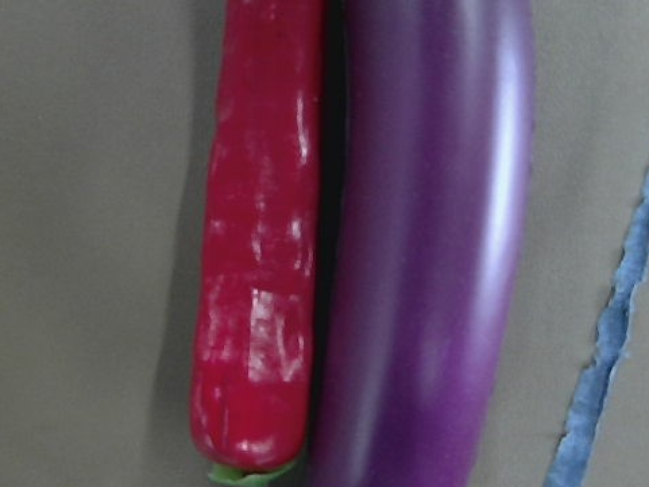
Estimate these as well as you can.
Prompt: Which one is closer up, point (204, 147) or point (282, 139)?
Response: Point (282, 139) is closer.

Prompt: Which one is closer up, point (437, 42) or point (574, 216)?
Response: Point (437, 42) is closer.

Prompt: Which one is closer up, point (69, 246) or point (293, 16)?
Response: Point (293, 16) is closer.

Prompt: what depth is point (529, 60) at
Response: Somewhere near 14.0 cm.

